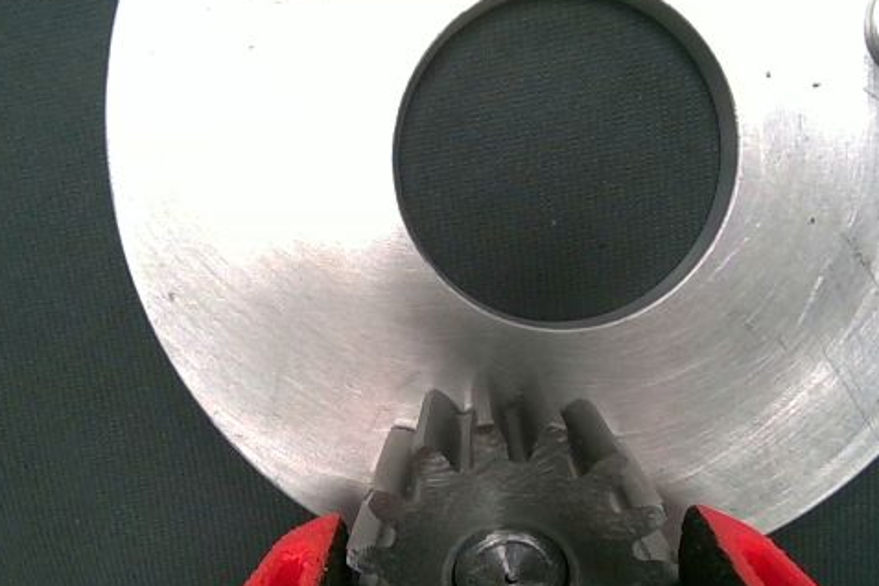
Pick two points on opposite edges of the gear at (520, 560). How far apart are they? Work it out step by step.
Physical span ≈ 3.9 cm
Endpoints: (353, 548), (674, 572)
Span in pixels = sqrt((674 - 353)^2 + (572 - 548)^2) = 322 px
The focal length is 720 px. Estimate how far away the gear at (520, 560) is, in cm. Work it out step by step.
Distance from the camera = focal length * physical span / span in pixels = 720 * 3.9 / 322 = 8.7 cm
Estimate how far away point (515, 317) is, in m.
0.114
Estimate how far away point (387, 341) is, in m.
0.112
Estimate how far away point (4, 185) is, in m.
0.113
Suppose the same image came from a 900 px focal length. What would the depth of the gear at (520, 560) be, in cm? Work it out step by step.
Distance from the camera = focal length * physical span / span in pixels = 900 * 3.9 / 322 = 10.9 cm
